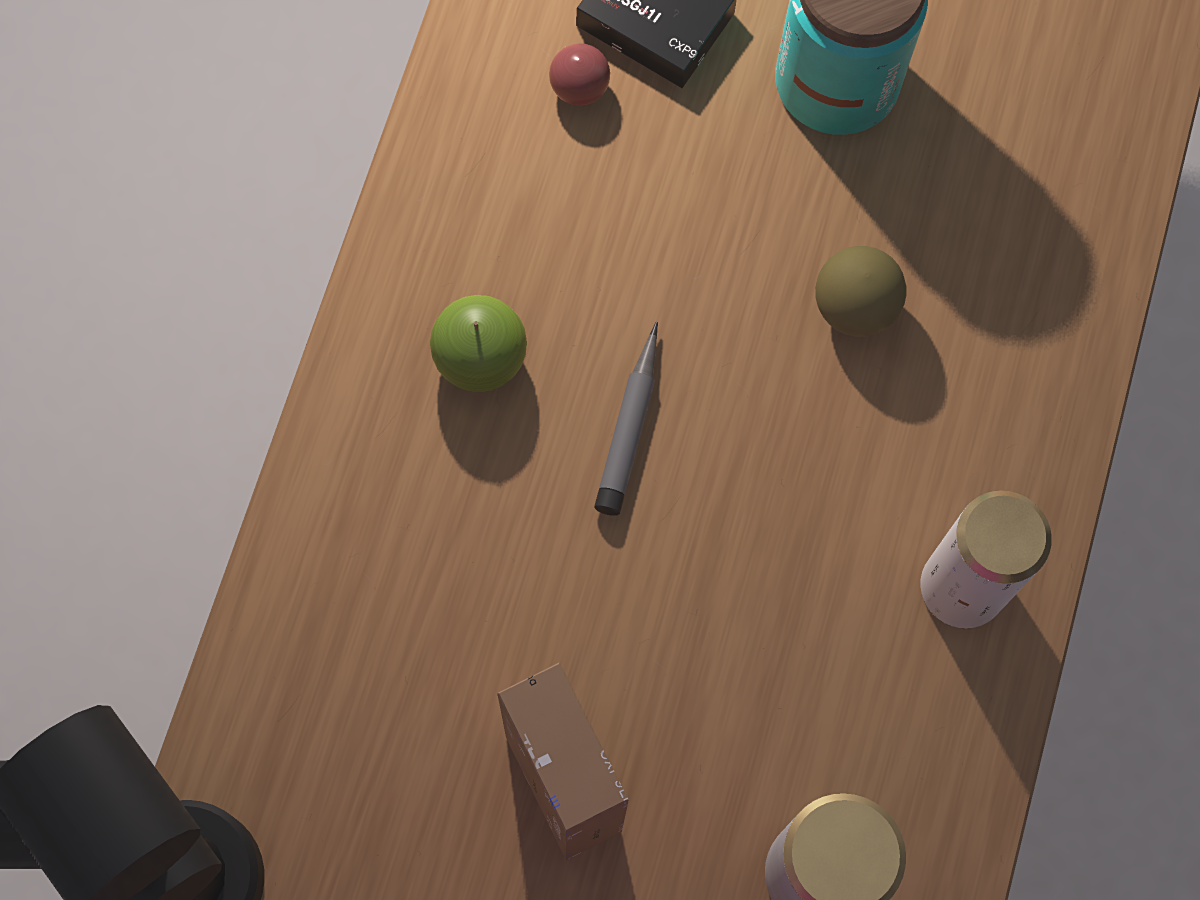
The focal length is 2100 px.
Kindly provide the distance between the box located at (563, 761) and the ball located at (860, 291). approx. 0.37 m
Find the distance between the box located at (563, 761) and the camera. approx. 1.10 m
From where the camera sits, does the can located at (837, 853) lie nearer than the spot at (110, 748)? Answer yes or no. no
